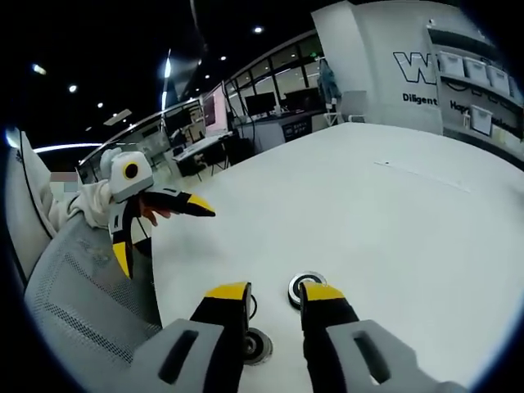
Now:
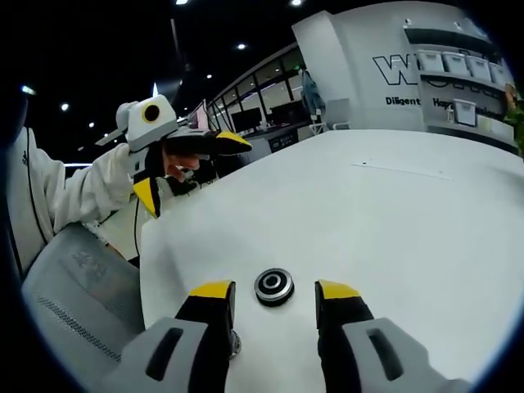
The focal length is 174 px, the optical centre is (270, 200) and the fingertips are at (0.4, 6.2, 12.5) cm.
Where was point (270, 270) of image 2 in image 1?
[303, 273]
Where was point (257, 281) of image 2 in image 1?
[291, 283]
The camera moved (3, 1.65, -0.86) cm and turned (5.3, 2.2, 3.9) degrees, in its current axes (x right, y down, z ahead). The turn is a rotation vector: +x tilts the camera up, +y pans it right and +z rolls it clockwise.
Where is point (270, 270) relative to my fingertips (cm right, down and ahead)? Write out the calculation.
Match in image 1: (303, 273)
Lens distortion: too large to triangulate
Estimated depth ≈ 18.5 cm
Right of the camera ≈ 0.1 cm
Down from the camera ≈ 7.9 cm
Offset = (right, down, depth) − fingertips = (0.1, 7.9, 18.5) − (0.4, 6.2, 12.5) = (-0.3, 1.7, 6.0) cm
Between the fingers? no
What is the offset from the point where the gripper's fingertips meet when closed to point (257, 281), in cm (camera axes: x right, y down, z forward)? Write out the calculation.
Match in image 1: (291, 283)
Lens distortion: too large to triangulate
Estimated depth ≈ 17.6 cm
Right of the camera ≈ -1.4 cm
Down from the camera ≈ 8.8 cm
Offset = (right, down, depth) − fingertips = (-1.4, 8.8, 17.6) − (0.4, 6.2, 12.5) = (-1.8, 2.6, 5.1) cm
Between the fingers? no
